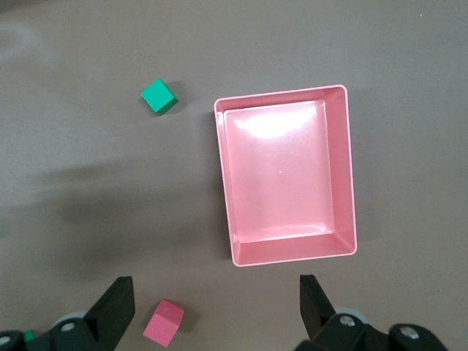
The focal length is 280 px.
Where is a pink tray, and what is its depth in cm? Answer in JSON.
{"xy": [289, 256], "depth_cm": 56.5}
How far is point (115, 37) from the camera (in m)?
0.594
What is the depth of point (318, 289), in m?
0.131
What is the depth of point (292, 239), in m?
0.632
